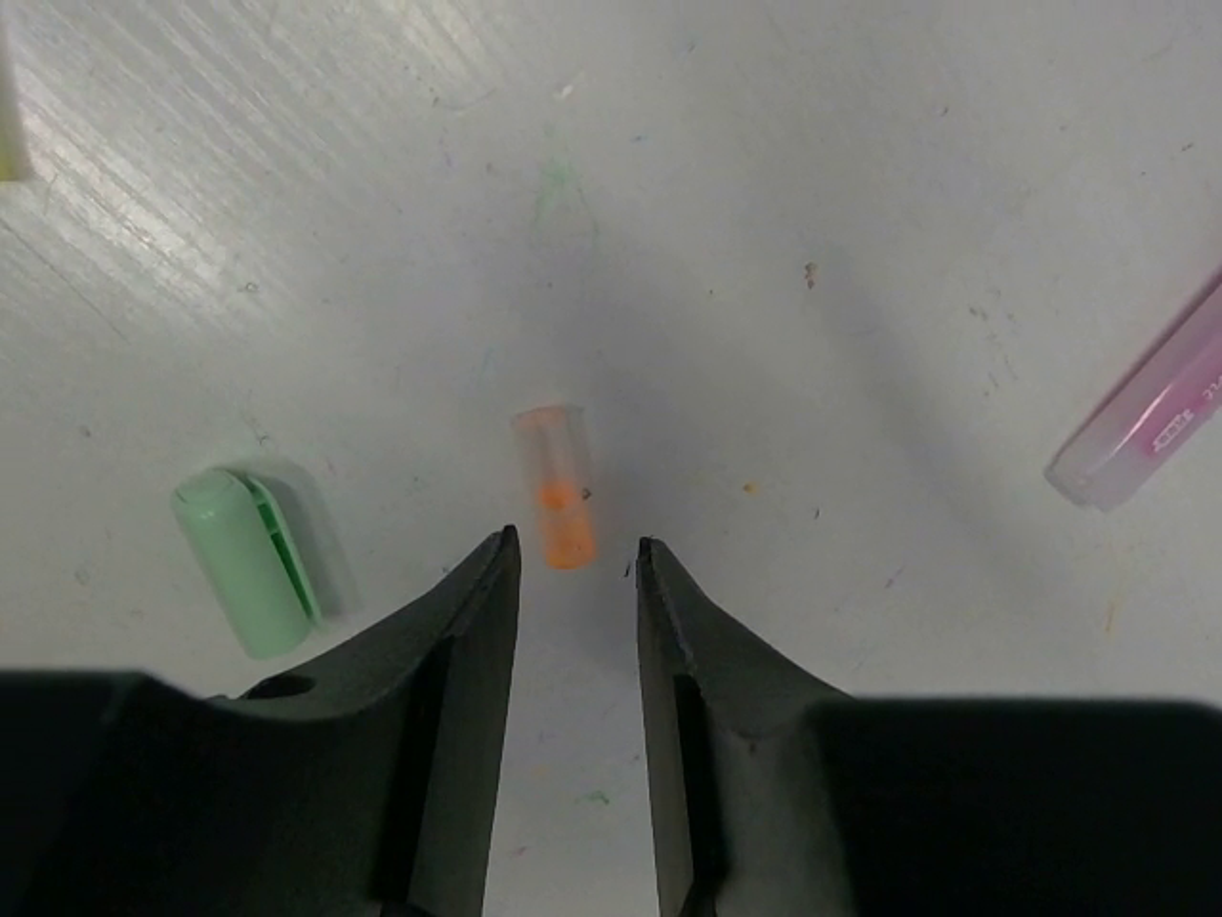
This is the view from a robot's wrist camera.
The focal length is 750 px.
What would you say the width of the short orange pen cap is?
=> About 0.015 m
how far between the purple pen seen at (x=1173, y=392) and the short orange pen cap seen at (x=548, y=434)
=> About 0.164 m
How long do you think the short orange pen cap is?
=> About 0.040 m
